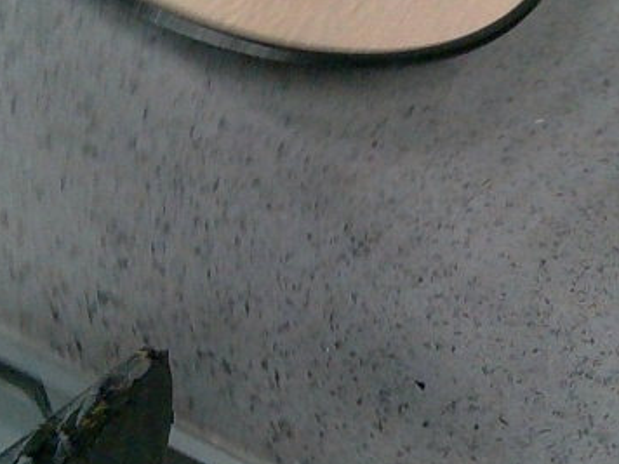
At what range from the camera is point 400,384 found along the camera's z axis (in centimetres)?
21.1

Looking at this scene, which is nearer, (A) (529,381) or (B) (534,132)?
(A) (529,381)

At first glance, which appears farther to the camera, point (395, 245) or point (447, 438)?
point (395, 245)

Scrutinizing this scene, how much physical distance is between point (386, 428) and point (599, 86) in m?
0.181

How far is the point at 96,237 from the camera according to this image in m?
0.204

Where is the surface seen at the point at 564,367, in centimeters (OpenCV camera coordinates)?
(8.7, 4.6, 22.9)

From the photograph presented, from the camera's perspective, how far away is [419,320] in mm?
221

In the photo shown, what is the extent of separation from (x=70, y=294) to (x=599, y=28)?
252 mm

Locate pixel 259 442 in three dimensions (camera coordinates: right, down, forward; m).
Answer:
(-0.013, 0.058, 0.194)

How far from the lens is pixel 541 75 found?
0.923 ft

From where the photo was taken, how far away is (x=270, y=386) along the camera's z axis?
20.0 centimetres

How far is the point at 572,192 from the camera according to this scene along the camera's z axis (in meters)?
0.261

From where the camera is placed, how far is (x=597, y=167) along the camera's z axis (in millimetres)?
270

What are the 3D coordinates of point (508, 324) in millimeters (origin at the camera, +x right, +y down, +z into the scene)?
(67, 31, 230)

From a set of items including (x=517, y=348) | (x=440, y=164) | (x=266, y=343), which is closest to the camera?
(x=266, y=343)

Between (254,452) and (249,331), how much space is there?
34 mm

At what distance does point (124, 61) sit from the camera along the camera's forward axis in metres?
0.228

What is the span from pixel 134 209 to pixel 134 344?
40 millimetres

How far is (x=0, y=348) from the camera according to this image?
7.42 inches

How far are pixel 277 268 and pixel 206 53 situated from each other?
0.262 ft

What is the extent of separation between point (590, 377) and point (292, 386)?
4.14 inches

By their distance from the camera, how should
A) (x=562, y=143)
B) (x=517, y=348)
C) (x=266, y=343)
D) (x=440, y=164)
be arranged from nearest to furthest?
(x=266, y=343)
(x=517, y=348)
(x=440, y=164)
(x=562, y=143)
